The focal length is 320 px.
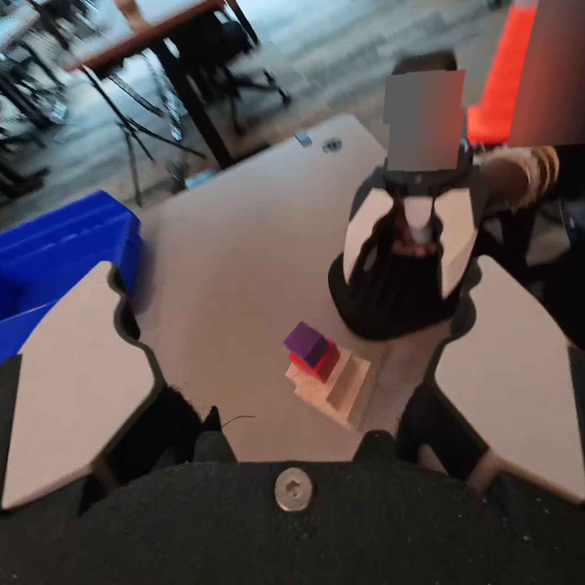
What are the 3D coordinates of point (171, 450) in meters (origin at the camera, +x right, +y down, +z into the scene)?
(-0.124, 0.158, 0.347)

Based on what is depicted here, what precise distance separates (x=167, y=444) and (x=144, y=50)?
1724 millimetres

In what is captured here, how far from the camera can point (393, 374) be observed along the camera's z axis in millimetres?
319

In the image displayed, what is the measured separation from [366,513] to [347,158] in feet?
1.733

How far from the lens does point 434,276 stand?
1.092 feet

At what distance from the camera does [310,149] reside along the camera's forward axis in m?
0.553

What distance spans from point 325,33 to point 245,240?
2.880 metres

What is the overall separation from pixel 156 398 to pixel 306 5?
157.80 inches

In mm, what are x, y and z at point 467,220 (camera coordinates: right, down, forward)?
(130, -55, 236)

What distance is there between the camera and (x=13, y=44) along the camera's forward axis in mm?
2881

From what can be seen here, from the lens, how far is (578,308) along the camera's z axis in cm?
33.1

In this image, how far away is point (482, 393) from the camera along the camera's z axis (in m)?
0.070

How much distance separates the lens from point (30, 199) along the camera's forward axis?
2524 mm

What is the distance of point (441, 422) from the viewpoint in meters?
0.070

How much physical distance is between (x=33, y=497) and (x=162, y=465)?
1.056ft

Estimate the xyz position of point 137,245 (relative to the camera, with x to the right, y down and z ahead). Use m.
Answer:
(-0.262, -0.084, 0.543)

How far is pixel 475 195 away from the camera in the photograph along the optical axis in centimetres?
24.4

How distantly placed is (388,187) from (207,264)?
29.8cm
